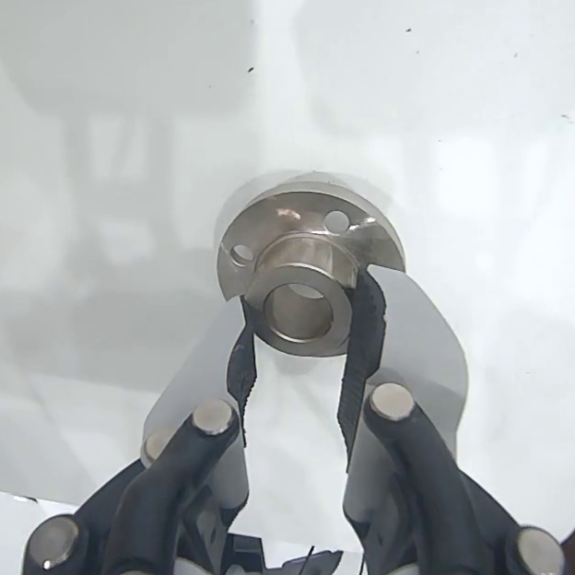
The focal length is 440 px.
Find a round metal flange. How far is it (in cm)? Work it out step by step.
Pixel: (292, 252)
Endpoints: (239, 214), (348, 294)
Span in pixels = sqrt((348 - 239)**2 + (294 - 214)**2) = 135 px
Physical span ~ 3.9 cm
Depth = focal length * physical span / span in pixels = 440 * 3.9 / 135 = 12.7 cm
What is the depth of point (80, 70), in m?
0.124
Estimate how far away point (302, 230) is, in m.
0.123
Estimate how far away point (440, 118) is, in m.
0.117
